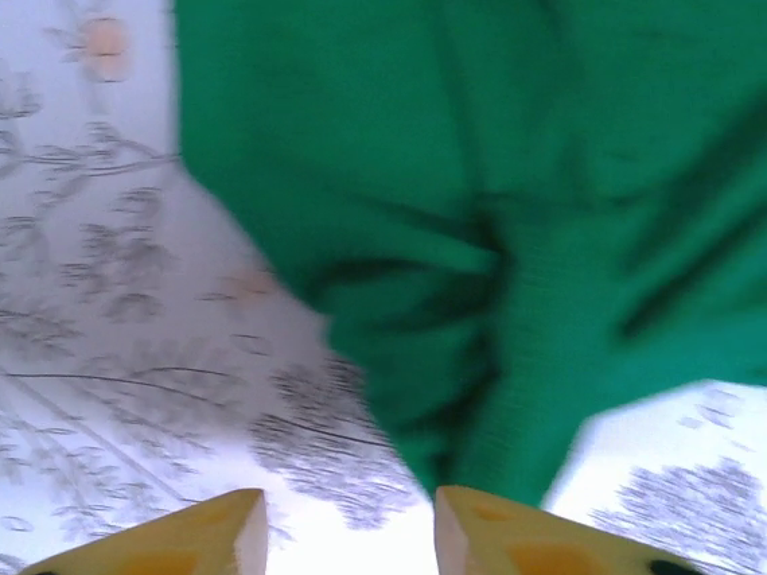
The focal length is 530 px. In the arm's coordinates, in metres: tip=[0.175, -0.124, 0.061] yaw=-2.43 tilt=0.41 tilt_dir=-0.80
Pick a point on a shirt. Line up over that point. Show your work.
Shirt: pixel (470, 222)
Where the gripper would land: (354, 435)
Gap right in the picture ≈ 0.032 m
Gap up in the picture ≈ 0.057 m
Picture right, in the arm's axes = (cos(yaw), sin(yaw)) = (cos(-2.43), sin(-2.43)) = (-0.757, -0.653)
Picture up, in the arm's axes = (-sin(yaw), cos(yaw)) = (0.653, -0.757)
Move = gap right × picture right + gap up × picture up = 0.032 × (-0.757, -0.653) + 0.057 × (0.653, -0.757) = (0.013, -0.064) m
Target = tip + move = (0.175, -0.124) + (0.013, -0.064) = (0.188, -0.188) m
Length of the move = √(0.013² + (-0.064)²) = 0.065 m
Already lined up (within 0.02 m)? 0.065 ≥ 0.02, so no
